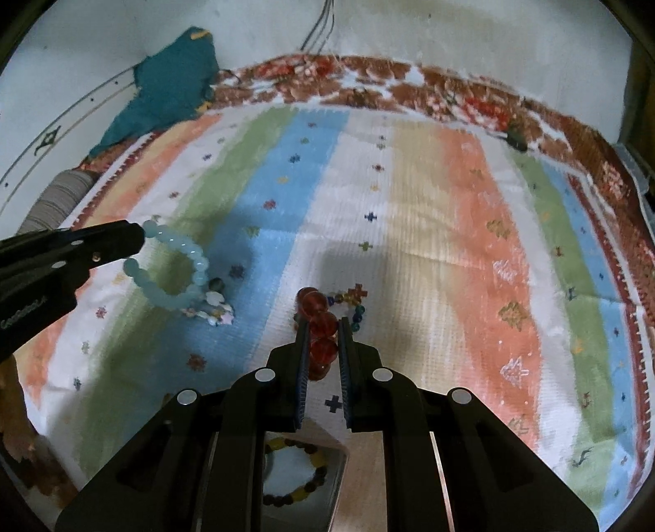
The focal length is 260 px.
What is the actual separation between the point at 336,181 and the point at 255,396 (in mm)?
341

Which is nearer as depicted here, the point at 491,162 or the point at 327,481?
the point at 327,481

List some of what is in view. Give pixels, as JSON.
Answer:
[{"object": "pale blue bead bracelet", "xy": [180, 269]}, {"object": "dark-and-yellow bead bracelet", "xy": [304, 471]}]

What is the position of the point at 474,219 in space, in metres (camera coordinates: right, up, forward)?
(0.209, 0.067, 0.316)

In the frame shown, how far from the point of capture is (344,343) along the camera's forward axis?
98 millimetres

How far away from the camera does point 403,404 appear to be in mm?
63

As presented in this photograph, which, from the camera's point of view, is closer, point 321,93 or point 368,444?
point 368,444

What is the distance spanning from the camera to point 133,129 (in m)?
0.546

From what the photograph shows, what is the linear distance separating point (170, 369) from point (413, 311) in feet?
0.854

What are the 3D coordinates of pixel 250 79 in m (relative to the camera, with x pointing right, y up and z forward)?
(-0.261, 0.630, 0.658)

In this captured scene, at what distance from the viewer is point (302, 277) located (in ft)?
0.896

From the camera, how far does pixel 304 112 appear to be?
514mm

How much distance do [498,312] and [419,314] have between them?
0.102m

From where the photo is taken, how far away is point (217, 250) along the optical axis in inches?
11.84

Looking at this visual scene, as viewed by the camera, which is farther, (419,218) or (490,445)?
(419,218)

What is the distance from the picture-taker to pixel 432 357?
0.218 metres

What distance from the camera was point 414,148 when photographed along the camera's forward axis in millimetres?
417

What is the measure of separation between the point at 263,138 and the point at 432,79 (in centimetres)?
54.1
